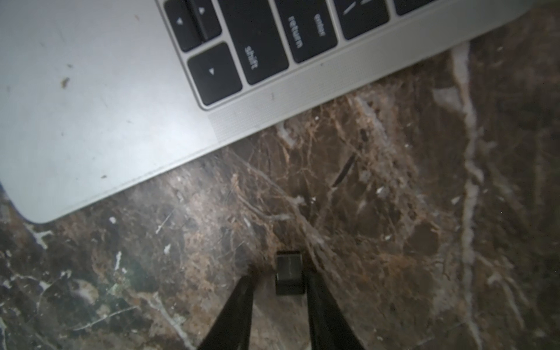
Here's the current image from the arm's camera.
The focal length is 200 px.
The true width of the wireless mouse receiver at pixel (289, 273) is 13 mm.
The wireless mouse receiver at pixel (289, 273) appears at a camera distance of 92 mm.
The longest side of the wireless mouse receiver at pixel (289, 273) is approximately 20 mm.
